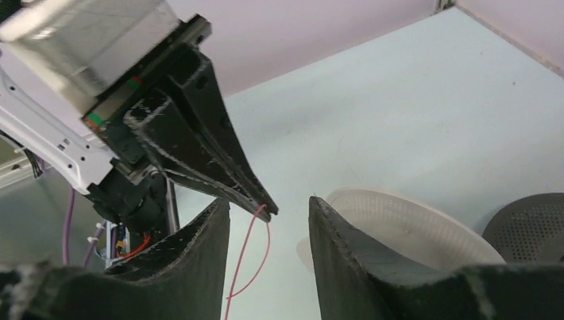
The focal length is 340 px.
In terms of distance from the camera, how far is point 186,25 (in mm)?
174

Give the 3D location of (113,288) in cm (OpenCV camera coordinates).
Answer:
(-2.1, 1.6, 4.2)

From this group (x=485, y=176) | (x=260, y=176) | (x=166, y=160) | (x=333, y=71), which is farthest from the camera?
(x=333, y=71)

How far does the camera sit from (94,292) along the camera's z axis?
0.128ft

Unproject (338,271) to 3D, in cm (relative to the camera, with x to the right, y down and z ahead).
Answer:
(1.4, 2.7, 8.2)

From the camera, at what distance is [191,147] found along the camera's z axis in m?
0.182

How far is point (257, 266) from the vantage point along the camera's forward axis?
50.6 centimetres

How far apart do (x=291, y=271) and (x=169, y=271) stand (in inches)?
17.48

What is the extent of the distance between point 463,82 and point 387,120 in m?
0.164

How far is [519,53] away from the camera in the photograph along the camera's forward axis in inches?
25.79

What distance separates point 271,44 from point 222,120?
2.084 ft

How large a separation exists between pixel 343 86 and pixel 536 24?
35.6cm

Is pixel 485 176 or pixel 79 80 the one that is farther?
pixel 485 176

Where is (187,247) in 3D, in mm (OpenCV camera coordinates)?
(-24, 23, 87)

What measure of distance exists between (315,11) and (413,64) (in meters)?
0.240

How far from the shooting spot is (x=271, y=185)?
0.590 m

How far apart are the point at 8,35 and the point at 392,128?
0.578 meters

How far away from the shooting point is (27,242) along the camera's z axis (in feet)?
2.078

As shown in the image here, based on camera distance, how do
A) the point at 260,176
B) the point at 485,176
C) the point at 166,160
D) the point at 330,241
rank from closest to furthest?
the point at 330,241, the point at 166,160, the point at 485,176, the point at 260,176

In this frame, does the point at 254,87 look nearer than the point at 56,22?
No

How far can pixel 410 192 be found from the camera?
0.528 m

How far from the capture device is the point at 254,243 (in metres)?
0.529

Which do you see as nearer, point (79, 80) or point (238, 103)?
point (79, 80)
